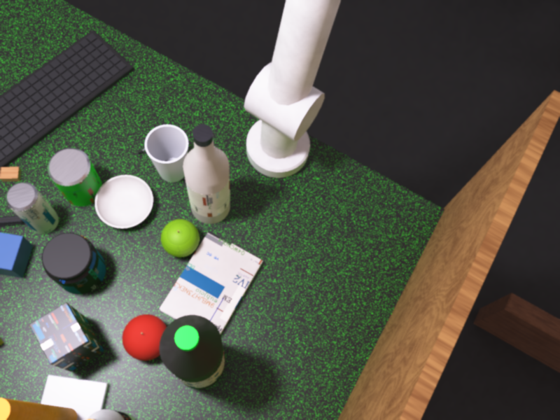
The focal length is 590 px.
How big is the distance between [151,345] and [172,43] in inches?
63.95

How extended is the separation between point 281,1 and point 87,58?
1.391 m

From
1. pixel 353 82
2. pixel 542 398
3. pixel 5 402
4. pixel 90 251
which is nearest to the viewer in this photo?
pixel 5 402

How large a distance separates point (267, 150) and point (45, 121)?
1.473ft

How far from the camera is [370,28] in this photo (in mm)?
2425

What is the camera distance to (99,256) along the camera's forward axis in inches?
40.95

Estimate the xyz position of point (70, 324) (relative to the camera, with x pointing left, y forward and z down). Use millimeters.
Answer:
(332, 934, 181)

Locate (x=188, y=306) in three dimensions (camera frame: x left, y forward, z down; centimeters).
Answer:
(16.5, 106.5, 17.4)

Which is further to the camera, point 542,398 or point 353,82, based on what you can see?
point 353,82

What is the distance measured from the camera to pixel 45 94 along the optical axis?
119.4cm

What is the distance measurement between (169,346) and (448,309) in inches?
14.49

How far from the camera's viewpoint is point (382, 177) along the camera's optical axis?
120.1 cm

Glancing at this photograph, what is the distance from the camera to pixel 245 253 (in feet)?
3.631

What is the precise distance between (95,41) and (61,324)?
2.046ft

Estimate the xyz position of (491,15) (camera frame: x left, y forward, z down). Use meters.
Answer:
(-0.896, 2.494, -0.825)

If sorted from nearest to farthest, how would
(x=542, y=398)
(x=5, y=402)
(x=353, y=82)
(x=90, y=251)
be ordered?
1. (x=5, y=402)
2. (x=90, y=251)
3. (x=542, y=398)
4. (x=353, y=82)

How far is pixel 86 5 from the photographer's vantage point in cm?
236.6

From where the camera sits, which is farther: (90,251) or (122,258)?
(122,258)

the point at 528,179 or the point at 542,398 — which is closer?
the point at 528,179

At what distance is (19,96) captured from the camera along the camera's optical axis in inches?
46.79

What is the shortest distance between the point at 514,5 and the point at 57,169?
7.175 feet

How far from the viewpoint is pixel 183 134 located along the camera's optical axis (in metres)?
1.079

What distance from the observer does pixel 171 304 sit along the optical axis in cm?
106.3
